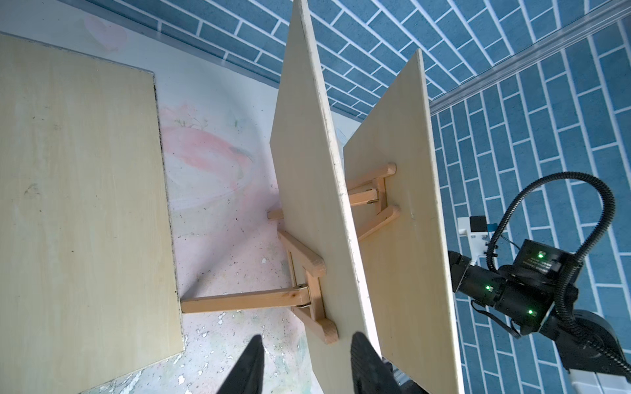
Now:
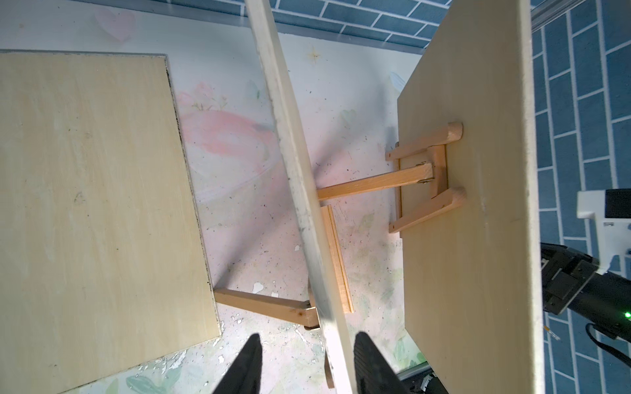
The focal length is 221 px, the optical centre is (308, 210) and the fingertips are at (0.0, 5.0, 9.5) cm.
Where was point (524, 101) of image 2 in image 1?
[431, 151]
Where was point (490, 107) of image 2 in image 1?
[413, 154]
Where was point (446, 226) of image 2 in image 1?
[387, 234]
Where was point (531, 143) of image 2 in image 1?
[435, 174]
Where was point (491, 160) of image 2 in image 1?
[415, 185]
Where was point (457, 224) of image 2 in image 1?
[395, 230]
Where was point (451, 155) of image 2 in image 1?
[388, 185]
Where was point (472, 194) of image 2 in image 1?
[404, 208]
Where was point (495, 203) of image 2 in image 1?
[419, 211]
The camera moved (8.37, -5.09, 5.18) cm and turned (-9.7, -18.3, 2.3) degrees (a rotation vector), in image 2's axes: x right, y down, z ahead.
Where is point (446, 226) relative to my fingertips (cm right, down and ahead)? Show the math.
Same point in image 1: (387, 234)
Lens distortion: small
With the camera's turn undone = (387, 234) rotated by (9.7, 18.3, -2.3) degrees = (480, 192)
Parallax in x = 480 - 446 = 34 px
Pixels from centre = 480 - 308 = 172 px
Depth = (focal length × move right - pixels from centre × move ahead) / parallax = (221 × 8.37 - 172 × 5.18) / 34 = (1849.77 - 890.96) / 34 = 958.81 / 34 = 28.2 cm
Right of the camera ≈ 17.7 cm
Down from the camera ≈ 1.9 cm
From the fingertips = (right, down, depth) - fingertips = (17.7, 1.9, 28.2) - (0.0, 5.0, 9.5) = (17.7, -3.1, 18.7) cm
Between the fingers? no
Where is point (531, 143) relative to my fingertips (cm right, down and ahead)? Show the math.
Same point in image 1: (435, 174)
Lens distortion: small
With the camera's turn undone = (435, 174) rotated by (9.7, 18.3, -2.3) degrees = (564, 107)
Parallax in y = 107 - 143 = -36 px
Pixels from centre = 107 - 210 = -103 px
Depth = (focal length × move down - pixels from centre × move ahead) / parallax = (221 × (-5.09) - (-103) × 5.18) / (-36) = (-1124.89 - (-533.54)) / (-36) = -591.35 / (-36) = 16.4 cm
Right of the camera ≈ 16.6 cm
Down from the camera ≈ -4.7 cm
From the fingertips = (right, down, depth) - fingertips = (16.6, -4.7, 16.4) - (0.0, 5.0, 9.5) = (16.6, -9.7, 6.9) cm
Between the fingers? no
